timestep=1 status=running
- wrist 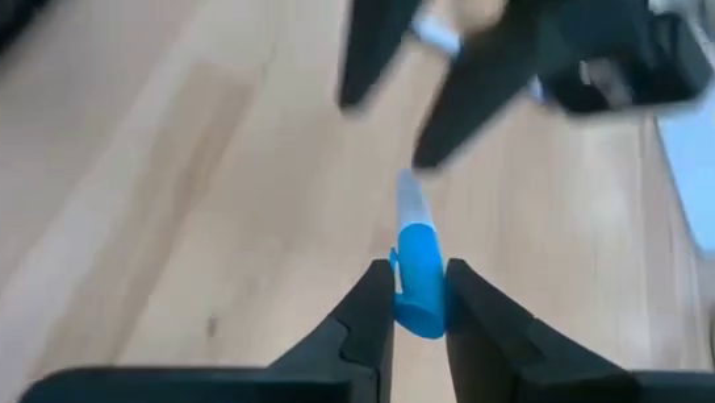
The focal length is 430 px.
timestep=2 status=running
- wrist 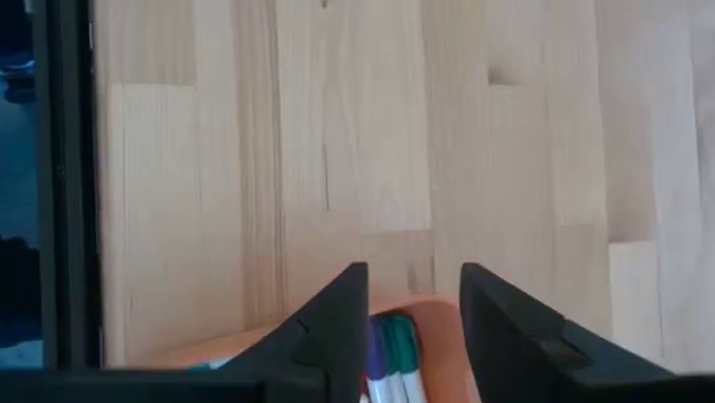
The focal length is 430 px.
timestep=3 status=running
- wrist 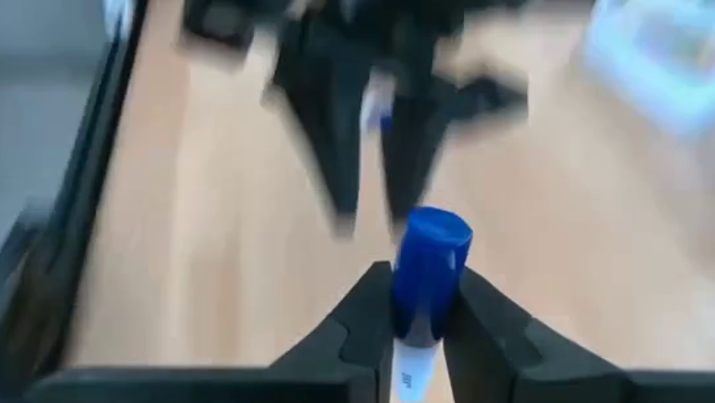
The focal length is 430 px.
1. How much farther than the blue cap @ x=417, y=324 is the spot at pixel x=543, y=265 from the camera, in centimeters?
approximately 24.7 cm
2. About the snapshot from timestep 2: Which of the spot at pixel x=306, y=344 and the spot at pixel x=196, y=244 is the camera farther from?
the spot at pixel x=196, y=244
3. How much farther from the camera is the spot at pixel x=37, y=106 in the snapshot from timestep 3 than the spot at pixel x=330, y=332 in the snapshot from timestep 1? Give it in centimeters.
29.4 cm
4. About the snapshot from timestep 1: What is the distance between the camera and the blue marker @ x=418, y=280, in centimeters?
approximately 10.2 cm
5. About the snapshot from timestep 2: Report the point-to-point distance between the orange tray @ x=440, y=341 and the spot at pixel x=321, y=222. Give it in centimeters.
approximately 9.9 cm
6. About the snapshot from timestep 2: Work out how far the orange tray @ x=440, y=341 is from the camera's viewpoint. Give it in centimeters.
approximately 24.2 cm
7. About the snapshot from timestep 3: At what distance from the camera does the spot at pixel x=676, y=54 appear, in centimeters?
approximately 48.4 cm
